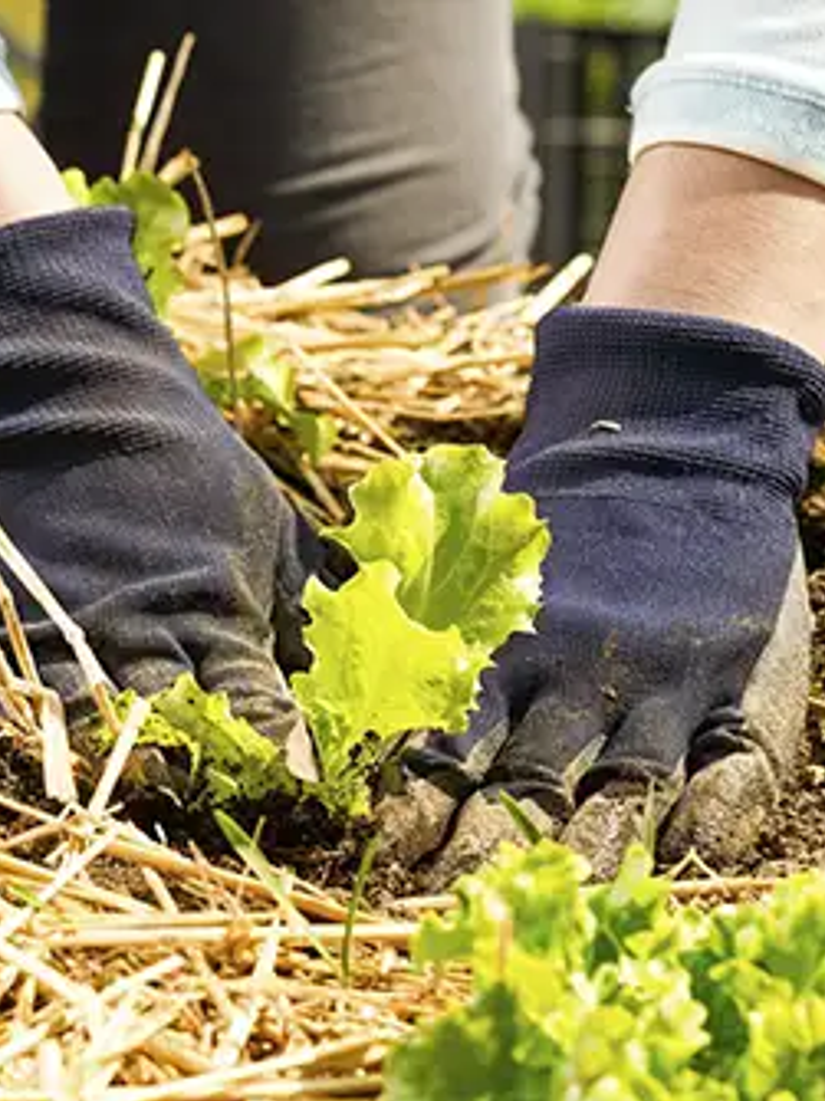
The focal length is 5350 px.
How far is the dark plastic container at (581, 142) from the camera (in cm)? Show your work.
Edge pixels: (570, 23), (554, 268)
True size ≈ 13.7 cm
Apparent size = √((570 - 554)² + (268 - 23)²) = 246 px
Distance = focal length · true size / apparent size = 5350 · 13.7 / 246 = 297.9 cm
